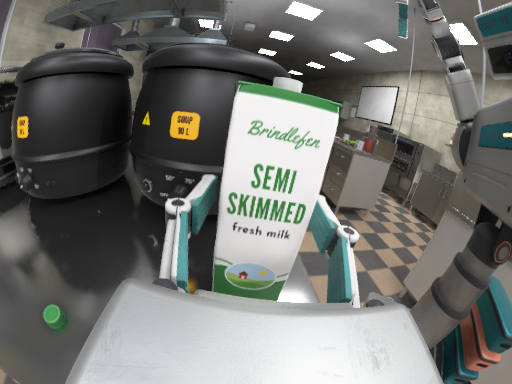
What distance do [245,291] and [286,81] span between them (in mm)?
181

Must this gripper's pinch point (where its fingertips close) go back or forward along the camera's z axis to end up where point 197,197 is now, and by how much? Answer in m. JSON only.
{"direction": "back", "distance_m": 0.036}

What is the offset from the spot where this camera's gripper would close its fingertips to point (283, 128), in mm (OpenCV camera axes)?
(11, -49, -55)

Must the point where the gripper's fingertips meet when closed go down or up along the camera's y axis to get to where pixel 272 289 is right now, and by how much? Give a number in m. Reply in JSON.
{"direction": "down", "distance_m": 0.081}

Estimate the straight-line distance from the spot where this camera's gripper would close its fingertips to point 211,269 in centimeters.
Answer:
14.3

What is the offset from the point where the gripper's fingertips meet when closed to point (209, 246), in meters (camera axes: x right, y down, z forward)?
(-0.078, 0.074, 0.127)

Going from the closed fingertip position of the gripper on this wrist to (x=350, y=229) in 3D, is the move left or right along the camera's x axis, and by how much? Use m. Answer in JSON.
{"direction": "right", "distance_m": 0.060}

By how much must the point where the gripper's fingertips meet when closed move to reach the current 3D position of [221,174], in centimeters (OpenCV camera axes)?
(-5.7, -3.6, 12.6)

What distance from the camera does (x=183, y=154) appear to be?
0.279 metres

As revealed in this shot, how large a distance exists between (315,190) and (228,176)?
2.32 inches

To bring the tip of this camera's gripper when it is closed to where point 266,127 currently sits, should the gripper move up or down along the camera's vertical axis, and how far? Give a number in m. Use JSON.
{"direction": "up", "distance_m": 0.049}

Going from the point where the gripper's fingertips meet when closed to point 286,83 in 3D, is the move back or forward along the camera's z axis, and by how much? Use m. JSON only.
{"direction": "back", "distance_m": 0.046}

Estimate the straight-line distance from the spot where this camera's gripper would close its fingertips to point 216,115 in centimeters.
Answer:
16.4

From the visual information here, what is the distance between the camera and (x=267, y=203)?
137 millimetres

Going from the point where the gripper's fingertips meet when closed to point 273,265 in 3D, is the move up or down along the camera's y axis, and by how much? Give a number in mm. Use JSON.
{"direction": "down", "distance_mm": 51}

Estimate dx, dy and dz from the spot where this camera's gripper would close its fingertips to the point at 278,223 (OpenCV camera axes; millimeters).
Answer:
(10, 12, -29)

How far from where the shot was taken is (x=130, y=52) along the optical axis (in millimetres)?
3074

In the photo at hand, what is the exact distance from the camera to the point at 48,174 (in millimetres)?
231

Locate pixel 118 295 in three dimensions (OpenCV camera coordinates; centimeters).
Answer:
(-3.6, 2.7, 4.0)
